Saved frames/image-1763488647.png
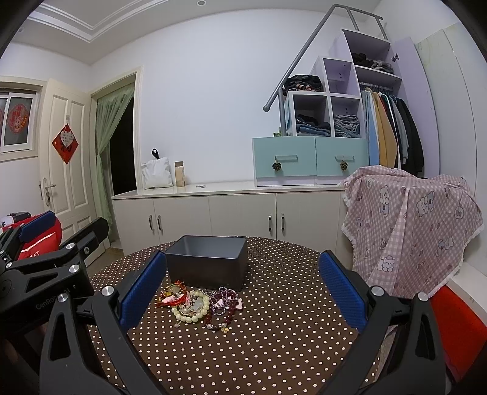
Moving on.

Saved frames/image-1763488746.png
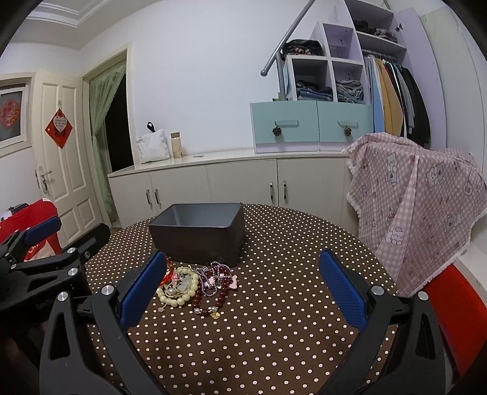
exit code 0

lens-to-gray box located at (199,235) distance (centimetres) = 25.7
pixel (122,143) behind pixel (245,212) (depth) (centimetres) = 143.3
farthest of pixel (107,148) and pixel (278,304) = pixel (107,148)
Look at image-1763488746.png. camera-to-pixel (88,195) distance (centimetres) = 161.7
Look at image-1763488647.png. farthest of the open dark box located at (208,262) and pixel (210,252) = pixel (210,252)
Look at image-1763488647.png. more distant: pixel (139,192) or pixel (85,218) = pixel (85,218)
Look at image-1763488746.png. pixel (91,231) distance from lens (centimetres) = 11.0
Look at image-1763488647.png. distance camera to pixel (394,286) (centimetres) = 48.8
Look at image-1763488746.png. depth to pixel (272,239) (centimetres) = 32.9
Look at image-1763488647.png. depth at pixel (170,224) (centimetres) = 110.0
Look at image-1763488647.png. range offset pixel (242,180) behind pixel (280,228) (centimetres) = 42.0
